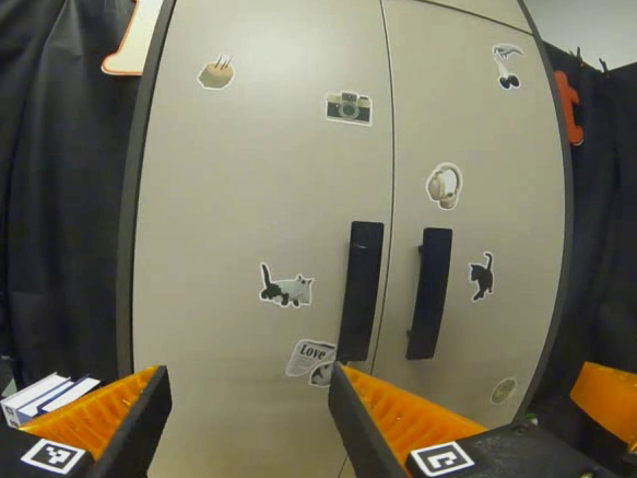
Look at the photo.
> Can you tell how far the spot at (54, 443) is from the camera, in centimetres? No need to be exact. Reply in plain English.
The camera is separated from the spot at (54, 443) by 6 cm.
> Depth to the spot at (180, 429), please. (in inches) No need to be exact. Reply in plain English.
The spot at (180, 429) lies at roughly 12 in from the camera.
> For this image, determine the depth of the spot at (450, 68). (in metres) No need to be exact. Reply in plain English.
In this image, the depth of the spot at (450, 68) is roughly 0.35 m.
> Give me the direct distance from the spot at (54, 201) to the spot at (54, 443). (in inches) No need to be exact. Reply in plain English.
The segment joining the spot at (54, 201) and the spot at (54, 443) has a length of 28 in.
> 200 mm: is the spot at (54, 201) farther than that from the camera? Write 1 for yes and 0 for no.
1
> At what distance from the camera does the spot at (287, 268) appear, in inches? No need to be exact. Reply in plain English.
In camera coordinates, the spot at (287, 268) has a depth of 13 in.
